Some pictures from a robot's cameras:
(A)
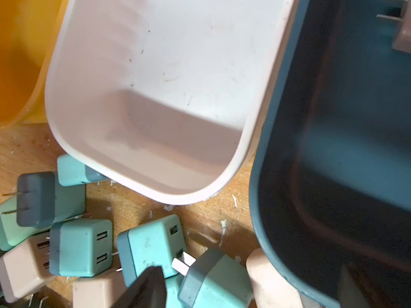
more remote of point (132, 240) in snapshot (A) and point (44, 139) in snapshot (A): point (44, 139) in snapshot (A)
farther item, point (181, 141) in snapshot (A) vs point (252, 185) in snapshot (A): point (181, 141) in snapshot (A)
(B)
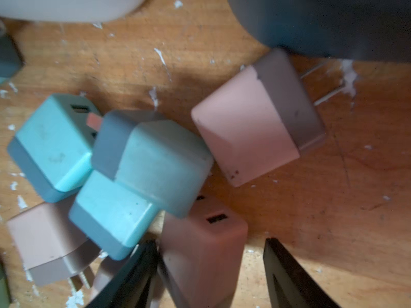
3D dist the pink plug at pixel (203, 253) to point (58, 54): 14.3 centimetres
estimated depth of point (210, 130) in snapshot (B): 7.6 centimetres
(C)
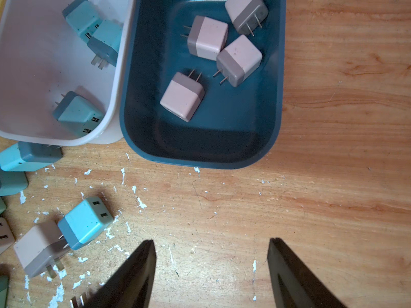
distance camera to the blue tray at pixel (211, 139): 23.4 centimetres
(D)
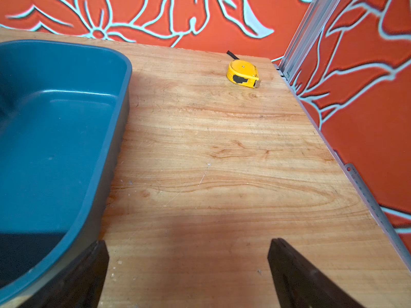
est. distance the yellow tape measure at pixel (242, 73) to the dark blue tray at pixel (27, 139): 33.9 centimetres
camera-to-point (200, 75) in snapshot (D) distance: 34.2 centimetres
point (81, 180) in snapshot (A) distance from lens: 23.7 centimetres
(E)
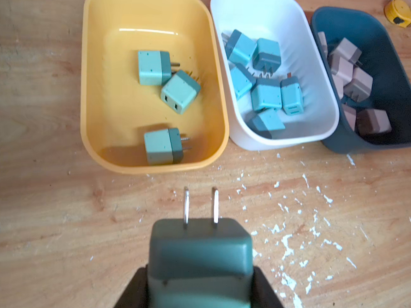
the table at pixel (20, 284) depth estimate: 21.3 centimetres
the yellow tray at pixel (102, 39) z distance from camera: 30.7 centimetres
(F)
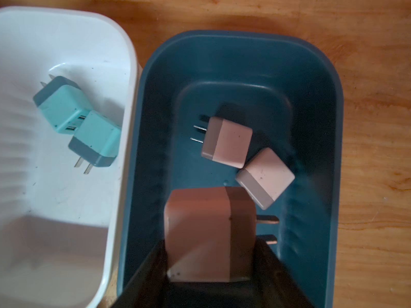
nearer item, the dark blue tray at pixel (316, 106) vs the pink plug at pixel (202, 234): the pink plug
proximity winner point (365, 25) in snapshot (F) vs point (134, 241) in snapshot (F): point (134, 241) in snapshot (F)
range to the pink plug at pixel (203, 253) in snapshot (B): 7.3 centimetres
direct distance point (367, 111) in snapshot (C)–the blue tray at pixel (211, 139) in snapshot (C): 20.9 centimetres
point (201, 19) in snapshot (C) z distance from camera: 22.5 centimetres
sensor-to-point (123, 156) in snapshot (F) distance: 14.6 centimetres
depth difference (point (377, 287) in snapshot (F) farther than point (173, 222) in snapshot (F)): 10.9 centimetres
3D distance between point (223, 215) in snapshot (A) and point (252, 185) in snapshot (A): 8.8 centimetres
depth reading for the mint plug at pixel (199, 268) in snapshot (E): 7.4 centimetres
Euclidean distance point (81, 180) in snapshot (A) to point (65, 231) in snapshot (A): 5.6 centimetres
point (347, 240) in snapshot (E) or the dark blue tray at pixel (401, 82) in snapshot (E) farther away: the dark blue tray at pixel (401, 82) in snapshot (E)
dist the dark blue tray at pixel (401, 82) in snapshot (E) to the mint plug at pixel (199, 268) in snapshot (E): 48.8 centimetres
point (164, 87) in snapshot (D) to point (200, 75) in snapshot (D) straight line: 8.8 centimetres
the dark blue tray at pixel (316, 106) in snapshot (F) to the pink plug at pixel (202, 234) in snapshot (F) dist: 14.6 centimetres
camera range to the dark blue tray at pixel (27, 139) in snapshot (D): 17.8 centimetres
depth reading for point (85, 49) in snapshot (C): 27.1 centimetres
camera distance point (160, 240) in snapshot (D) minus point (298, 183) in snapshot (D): -7.6 centimetres
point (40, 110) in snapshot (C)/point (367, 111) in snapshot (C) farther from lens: point (40, 110) in snapshot (C)
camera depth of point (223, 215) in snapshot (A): 22.7 centimetres
